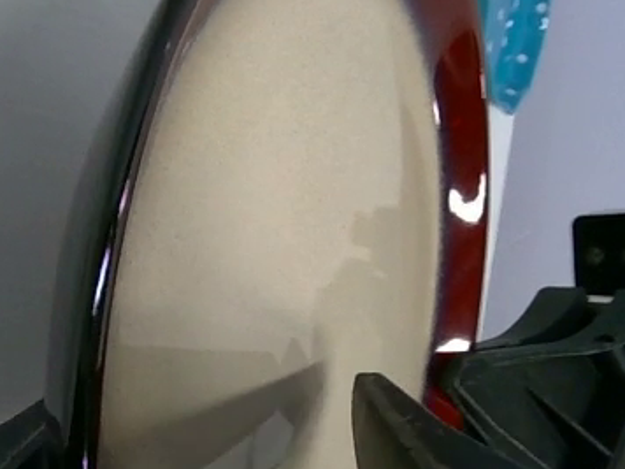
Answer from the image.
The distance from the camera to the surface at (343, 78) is 0.173 metres.
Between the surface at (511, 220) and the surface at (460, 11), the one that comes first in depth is the surface at (460, 11).
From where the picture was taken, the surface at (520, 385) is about 0.249 metres away.
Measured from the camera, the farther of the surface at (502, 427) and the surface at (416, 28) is the surface at (502, 427).
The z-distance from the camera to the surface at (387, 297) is 0.209 metres.
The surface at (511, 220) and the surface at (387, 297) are 0.539 metres apart.
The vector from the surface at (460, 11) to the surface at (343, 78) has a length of 0.060 metres.
